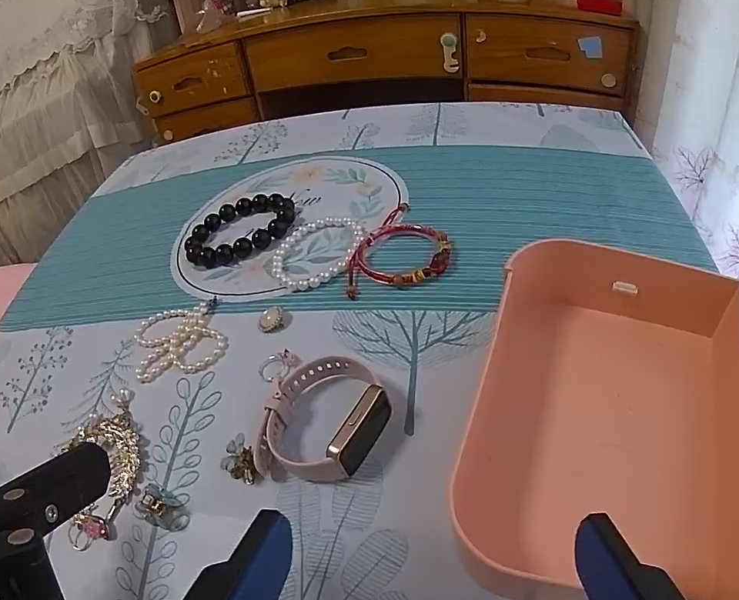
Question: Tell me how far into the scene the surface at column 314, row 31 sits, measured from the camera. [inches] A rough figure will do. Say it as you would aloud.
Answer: thirty-seven inches

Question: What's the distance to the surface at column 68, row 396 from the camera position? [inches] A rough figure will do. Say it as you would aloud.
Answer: twelve inches

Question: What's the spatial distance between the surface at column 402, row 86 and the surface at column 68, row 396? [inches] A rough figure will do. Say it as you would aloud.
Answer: thirty-six inches

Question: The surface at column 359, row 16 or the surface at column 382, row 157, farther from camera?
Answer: the surface at column 359, row 16

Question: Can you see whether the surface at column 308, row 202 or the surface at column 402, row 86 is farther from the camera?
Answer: the surface at column 402, row 86

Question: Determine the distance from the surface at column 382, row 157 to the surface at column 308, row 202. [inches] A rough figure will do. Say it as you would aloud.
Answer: four inches

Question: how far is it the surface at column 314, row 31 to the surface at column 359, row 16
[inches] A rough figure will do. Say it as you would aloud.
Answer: four inches

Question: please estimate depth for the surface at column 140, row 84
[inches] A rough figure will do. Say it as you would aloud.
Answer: forty-two inches

